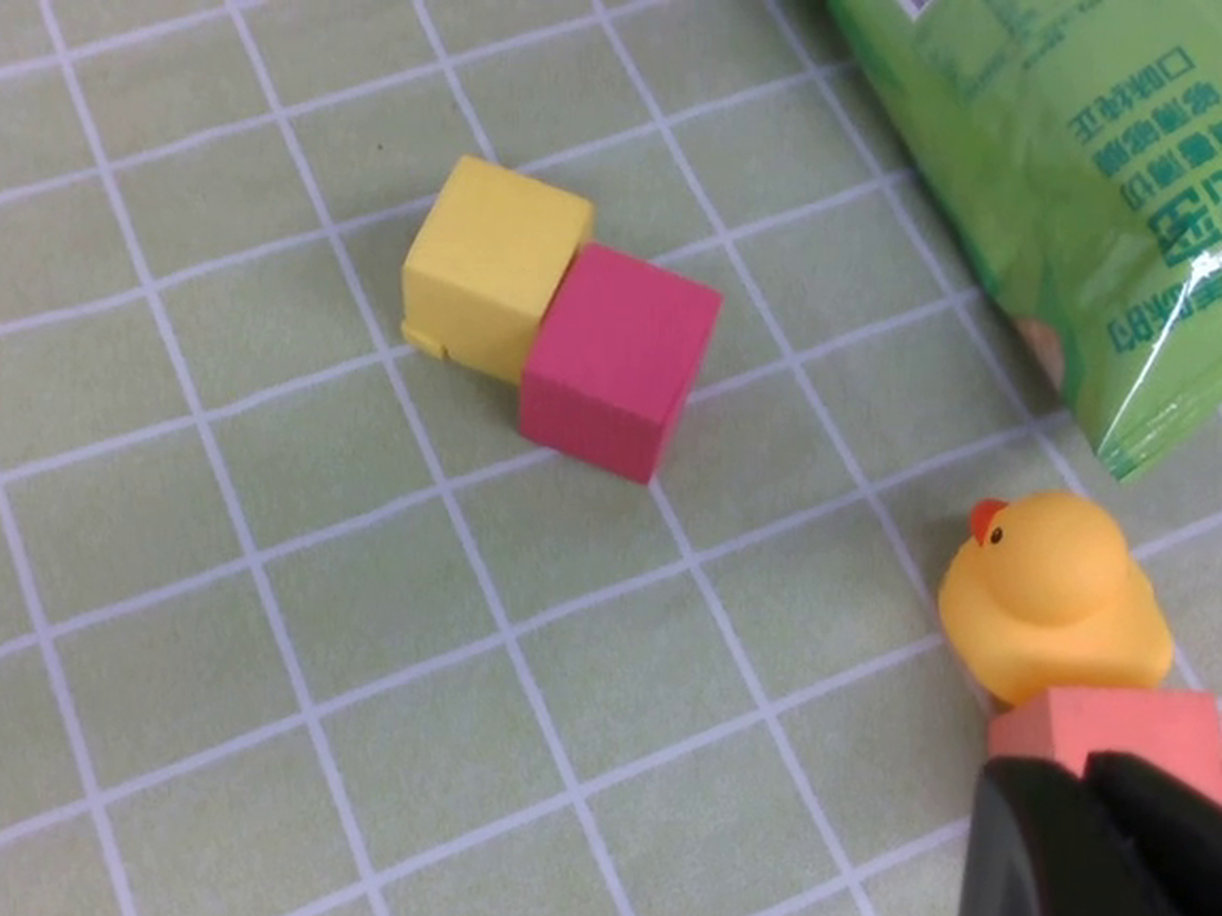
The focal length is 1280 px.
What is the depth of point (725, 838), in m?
0.293
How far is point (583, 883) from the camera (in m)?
0.288
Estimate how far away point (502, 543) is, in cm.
31.8
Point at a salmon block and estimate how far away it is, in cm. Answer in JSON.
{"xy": [1108, 734], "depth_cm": 27.0}
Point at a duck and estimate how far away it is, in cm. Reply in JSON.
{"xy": [1055, 596], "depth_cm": 27.9}
